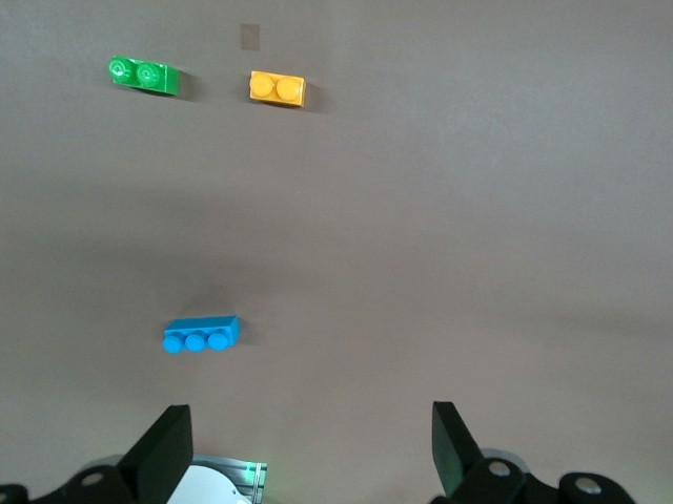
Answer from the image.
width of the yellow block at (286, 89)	32 millimeters
